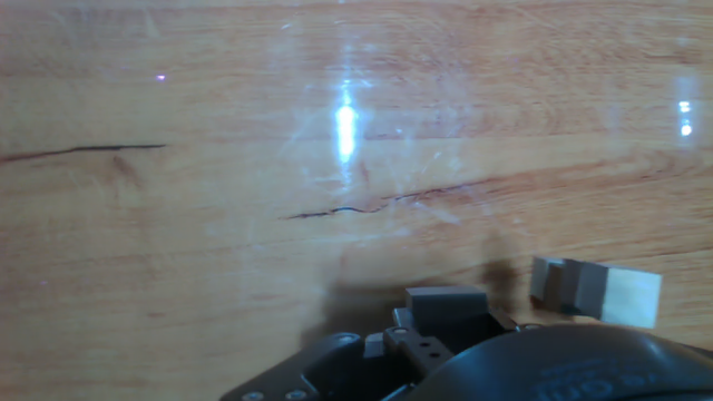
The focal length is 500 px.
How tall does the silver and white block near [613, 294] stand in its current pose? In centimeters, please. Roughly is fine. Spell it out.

twelve centimetres

